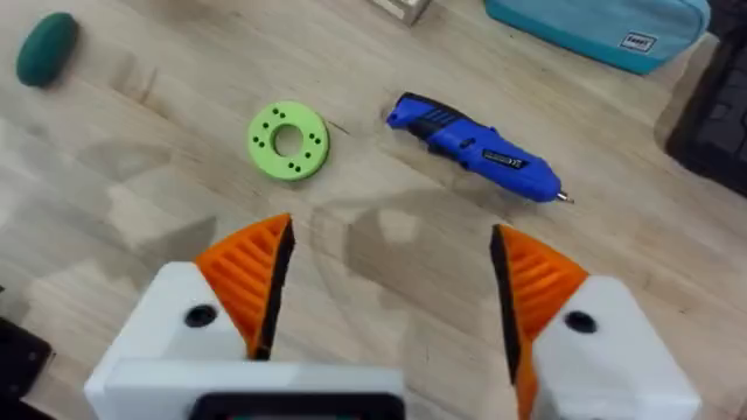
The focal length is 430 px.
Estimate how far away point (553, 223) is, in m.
0.501
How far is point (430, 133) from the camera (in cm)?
46.4
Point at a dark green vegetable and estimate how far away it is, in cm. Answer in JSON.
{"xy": [48, 49], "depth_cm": 46.5}
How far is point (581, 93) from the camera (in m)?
0.501
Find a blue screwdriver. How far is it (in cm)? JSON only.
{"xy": [474, 147], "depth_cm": 45.9}
